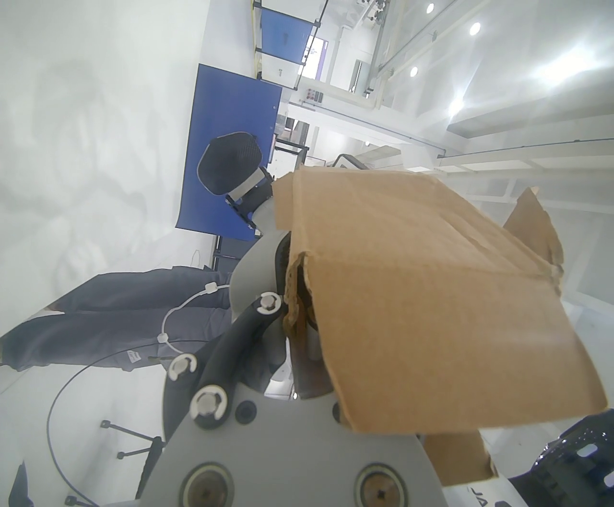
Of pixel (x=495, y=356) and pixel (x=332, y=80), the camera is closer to pixel (x=495, y=356).
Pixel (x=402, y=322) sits 7 cm from the camera.
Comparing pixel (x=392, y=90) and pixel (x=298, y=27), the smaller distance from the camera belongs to pixel (x=298, y=27).
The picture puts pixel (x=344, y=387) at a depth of 6 cm.
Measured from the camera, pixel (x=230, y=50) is 300 cm away.
